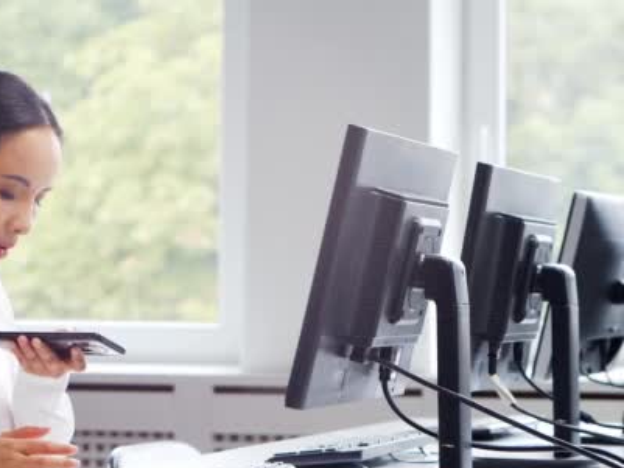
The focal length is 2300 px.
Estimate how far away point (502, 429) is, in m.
2.882
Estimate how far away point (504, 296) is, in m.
2.508
